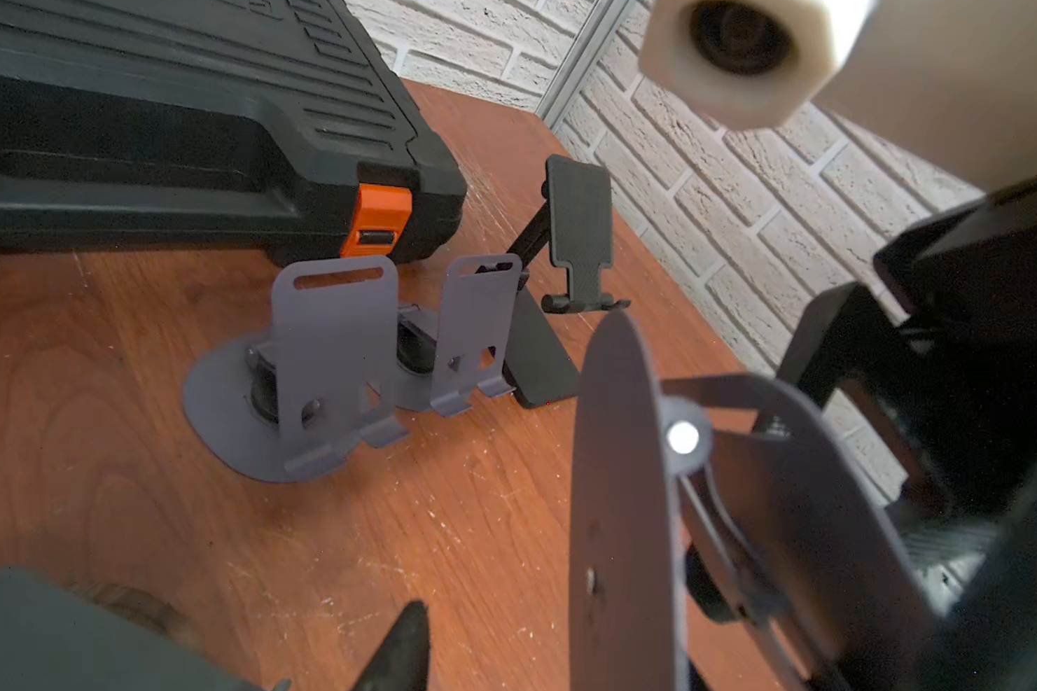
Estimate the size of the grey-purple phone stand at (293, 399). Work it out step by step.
True span: about 8.1 cm
Edge pixels: (285, 267), (299, 480)
Apparent span = sqrt((299 - 285)^2 + (480 - 267)^2) = 213 px
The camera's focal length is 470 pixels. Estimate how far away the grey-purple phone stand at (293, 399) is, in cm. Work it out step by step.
Distance from the camera = focal length * true span / apparent span = 470 * 8.1 / 213 = 17.9 cm
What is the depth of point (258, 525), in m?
0.208
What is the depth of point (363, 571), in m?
0.219
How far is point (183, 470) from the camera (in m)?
0.205
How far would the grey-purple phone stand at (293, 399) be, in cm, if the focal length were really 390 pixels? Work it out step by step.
Distance from the camera = focal length * true span / apparent span = 390 * 8.1 / 213 = 14.8 cm
